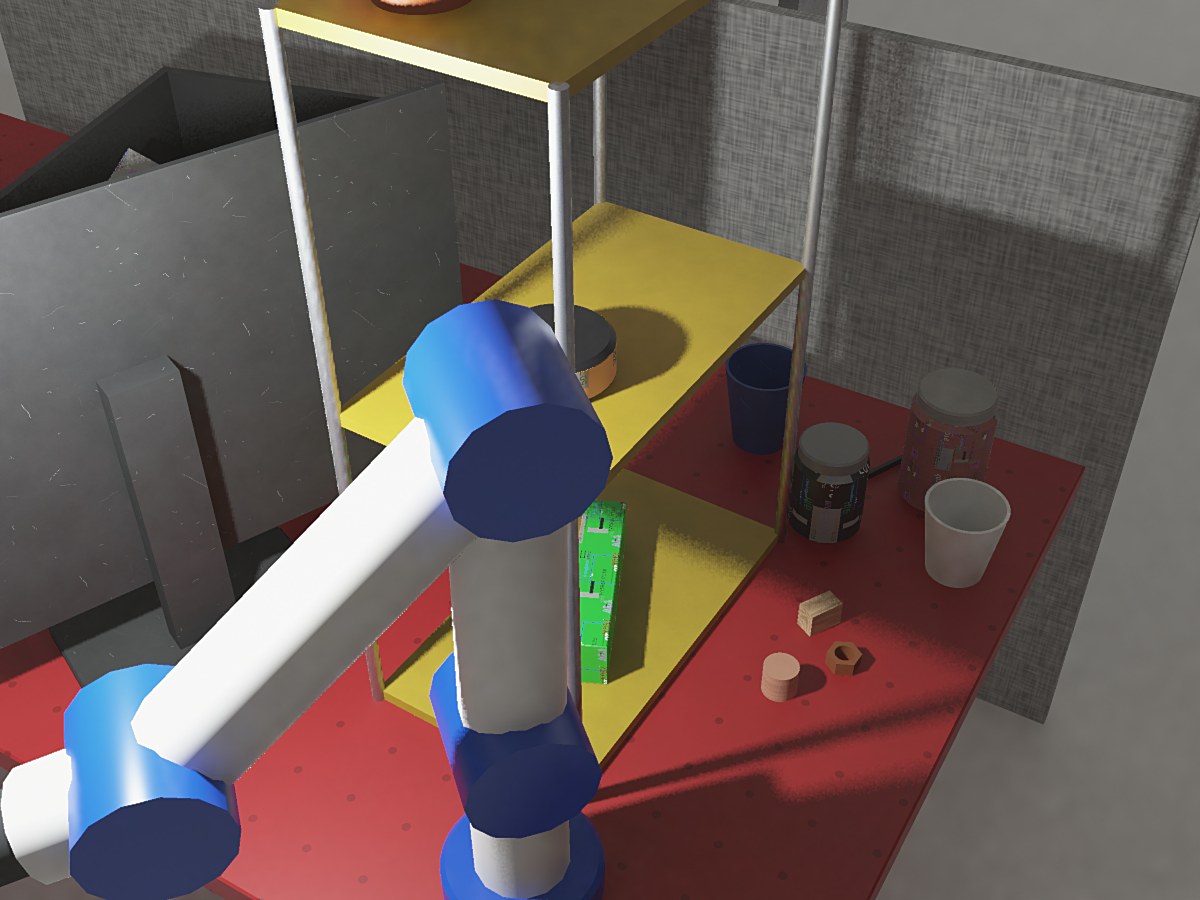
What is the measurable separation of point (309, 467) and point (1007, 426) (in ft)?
3.034

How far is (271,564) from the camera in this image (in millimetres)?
1269

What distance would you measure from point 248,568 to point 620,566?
0.337 m

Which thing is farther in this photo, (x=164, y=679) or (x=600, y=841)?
(x=600, y=841)

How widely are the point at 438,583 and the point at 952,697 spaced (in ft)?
1.501

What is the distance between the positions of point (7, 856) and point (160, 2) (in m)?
1.633

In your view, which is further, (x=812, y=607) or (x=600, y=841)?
(x=812, y=607)

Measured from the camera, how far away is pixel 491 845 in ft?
3.096

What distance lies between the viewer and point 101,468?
1078 millimetres

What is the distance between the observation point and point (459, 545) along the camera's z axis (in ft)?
2.446

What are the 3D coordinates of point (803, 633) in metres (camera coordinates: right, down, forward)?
(0.176, 0.159, 1.214)

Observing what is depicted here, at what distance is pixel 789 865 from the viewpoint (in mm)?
1035

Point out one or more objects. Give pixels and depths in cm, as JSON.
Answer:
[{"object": "cup", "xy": [966, 512], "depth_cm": 126.9}, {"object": "nut", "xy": [843, 652], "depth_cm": 119.0}]

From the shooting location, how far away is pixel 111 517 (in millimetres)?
1108

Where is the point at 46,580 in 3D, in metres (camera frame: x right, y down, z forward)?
(-0.435, 0.103, 1.102)

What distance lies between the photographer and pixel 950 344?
171.3 centimetres

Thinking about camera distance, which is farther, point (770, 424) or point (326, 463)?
point (770, 424)

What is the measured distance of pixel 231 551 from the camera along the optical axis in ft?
4.208
